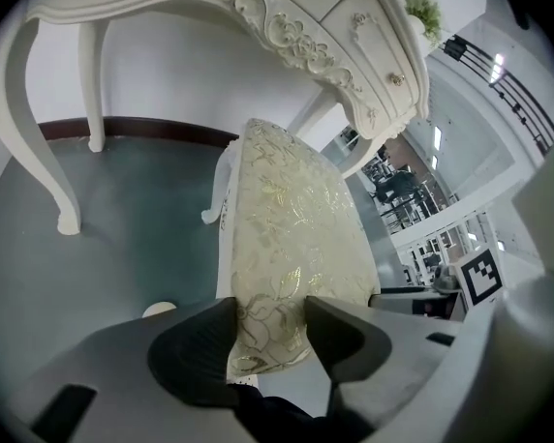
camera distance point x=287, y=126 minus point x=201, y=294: 0.380m
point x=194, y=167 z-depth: 0.592m
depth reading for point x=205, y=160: 0.650m
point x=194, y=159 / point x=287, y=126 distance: 0.544m
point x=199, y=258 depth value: 0.440m
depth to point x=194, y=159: 0.613m
